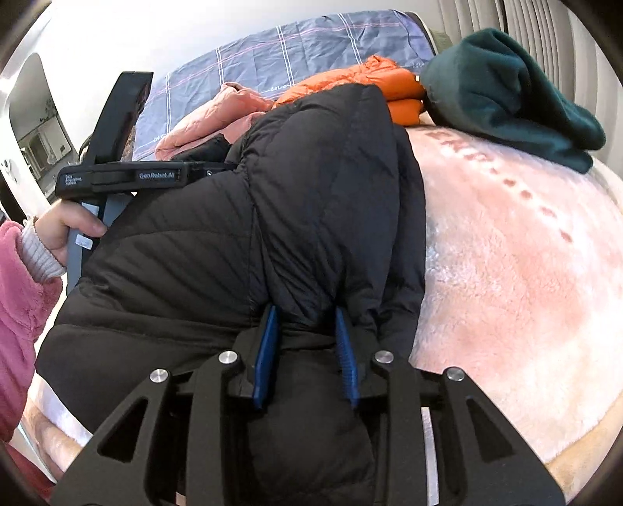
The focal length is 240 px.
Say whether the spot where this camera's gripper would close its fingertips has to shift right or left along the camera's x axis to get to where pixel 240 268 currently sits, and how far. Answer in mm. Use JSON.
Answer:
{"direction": "left", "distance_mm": 37}

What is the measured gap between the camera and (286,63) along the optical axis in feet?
2.691

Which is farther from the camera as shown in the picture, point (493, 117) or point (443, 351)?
point (493, 117)

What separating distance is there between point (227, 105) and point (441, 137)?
0.354 m

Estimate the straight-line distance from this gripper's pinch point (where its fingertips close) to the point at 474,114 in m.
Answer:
0.262

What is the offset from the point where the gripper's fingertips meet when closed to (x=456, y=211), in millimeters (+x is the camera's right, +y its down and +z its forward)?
(106, -68, 20)

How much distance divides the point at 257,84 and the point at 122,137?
985 mm

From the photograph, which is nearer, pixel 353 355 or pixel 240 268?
pixel 353 355

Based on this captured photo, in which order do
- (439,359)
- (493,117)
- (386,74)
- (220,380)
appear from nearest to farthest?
(220,380), (439,359), (493,117), (386,74)

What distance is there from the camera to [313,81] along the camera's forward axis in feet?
0.931

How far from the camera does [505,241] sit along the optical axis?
0.118 m

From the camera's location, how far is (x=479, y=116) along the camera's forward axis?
0.577 ft

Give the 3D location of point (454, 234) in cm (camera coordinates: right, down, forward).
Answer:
(9.5, -1.3, 13.8)

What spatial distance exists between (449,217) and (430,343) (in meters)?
0.092

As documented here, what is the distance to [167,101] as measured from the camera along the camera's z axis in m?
0.879

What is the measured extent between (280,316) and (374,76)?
330mm

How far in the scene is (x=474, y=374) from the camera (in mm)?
85

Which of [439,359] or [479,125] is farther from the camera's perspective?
[479,125]

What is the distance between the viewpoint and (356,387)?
0.066m

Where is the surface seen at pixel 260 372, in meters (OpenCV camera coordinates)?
(-0.017, 0.041, 0.075)

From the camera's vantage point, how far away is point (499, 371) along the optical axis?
79 millimetres

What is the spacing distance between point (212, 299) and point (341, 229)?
7.4 cm

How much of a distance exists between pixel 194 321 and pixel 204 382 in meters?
0.055

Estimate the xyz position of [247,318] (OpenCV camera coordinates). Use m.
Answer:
(-0.030, 0.031, 0.112)

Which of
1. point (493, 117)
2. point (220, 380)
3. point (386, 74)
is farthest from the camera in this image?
point (386, 74)

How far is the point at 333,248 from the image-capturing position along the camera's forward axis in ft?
0.355

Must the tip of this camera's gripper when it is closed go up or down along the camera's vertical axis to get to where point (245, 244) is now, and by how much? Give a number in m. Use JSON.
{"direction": "up", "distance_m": 0.042}
